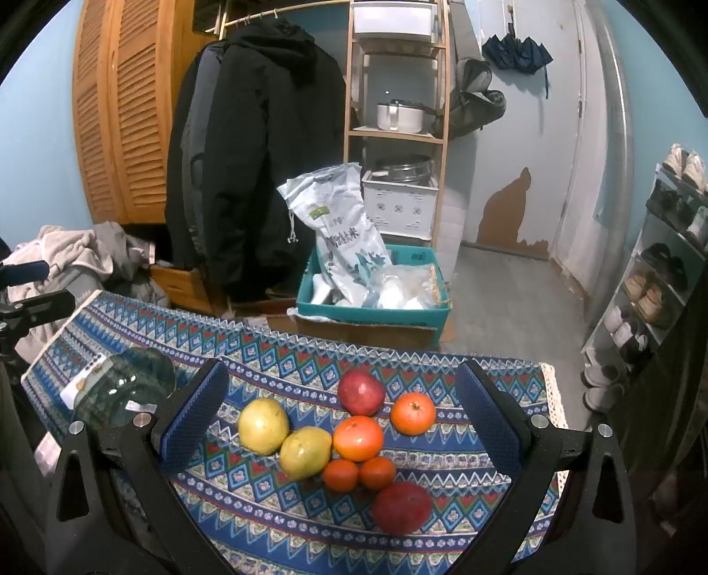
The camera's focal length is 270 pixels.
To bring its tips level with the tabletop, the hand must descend 0.271 m.
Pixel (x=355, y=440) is 0.047 m above the tabletop.
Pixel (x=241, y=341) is 0.022 m above the tabletop.
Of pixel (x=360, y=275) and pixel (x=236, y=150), pixel (x=236, y=150) is higher.
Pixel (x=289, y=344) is 0.017 m above the tabletop.
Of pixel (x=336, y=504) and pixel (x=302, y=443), pixel (x=302, y=443) is higher.
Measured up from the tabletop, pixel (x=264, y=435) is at 0.048 m.
